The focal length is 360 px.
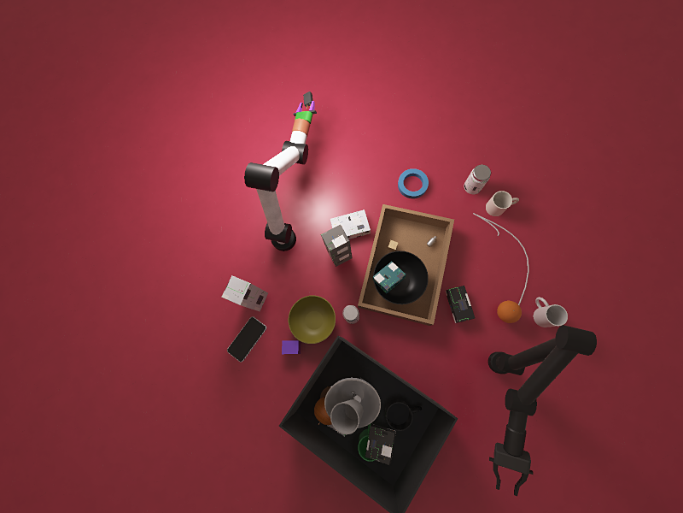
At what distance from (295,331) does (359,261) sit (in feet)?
1.132

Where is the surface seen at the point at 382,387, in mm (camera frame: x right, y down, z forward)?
(138, 447, 1214)

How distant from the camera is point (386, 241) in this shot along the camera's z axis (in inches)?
52.70

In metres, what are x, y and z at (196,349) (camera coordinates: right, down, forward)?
(-0.525, 0.336, 1.291)

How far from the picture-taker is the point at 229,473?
1184 millimetres

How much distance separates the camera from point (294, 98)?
1.523 m

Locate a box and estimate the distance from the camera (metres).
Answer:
[380,444], 1.059 metres

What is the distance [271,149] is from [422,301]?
860mm

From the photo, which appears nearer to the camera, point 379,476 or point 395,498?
point 395,498

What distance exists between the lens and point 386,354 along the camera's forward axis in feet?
4.076

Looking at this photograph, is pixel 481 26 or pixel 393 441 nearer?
pixel 393 441

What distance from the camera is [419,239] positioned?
1332 millimetres

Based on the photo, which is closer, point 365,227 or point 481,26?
point 365,227

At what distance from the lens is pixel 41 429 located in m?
1.259

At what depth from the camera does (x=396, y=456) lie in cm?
116.0

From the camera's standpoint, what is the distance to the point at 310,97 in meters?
1.287

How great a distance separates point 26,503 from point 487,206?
1.913m

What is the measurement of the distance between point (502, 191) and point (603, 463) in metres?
0.930
